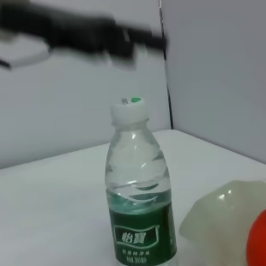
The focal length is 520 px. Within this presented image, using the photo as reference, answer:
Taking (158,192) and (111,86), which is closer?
(158,192)

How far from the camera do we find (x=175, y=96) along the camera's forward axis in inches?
38.30

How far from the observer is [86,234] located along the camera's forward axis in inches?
24.18

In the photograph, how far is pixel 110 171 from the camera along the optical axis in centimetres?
46.1

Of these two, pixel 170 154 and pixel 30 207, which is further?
pixel 170 154

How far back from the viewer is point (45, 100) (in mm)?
902

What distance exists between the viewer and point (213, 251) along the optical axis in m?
0.48

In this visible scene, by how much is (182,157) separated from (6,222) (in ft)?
1.01

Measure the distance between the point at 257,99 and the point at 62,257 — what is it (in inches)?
14.36

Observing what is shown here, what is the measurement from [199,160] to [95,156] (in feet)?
0.62

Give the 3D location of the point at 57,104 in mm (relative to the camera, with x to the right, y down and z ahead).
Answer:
(-132, -51, 913)

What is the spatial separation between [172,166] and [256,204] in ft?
0.88

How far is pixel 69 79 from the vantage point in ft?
2.98

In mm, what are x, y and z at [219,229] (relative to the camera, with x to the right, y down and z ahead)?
(87, 96, 519)

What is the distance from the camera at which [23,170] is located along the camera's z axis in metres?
0.87

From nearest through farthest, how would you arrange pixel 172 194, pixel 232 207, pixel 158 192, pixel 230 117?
1. pixel 158 192
2. pixel 232 207
3. pixel 172 194
4. pixel 230 117

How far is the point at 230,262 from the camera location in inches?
19.53
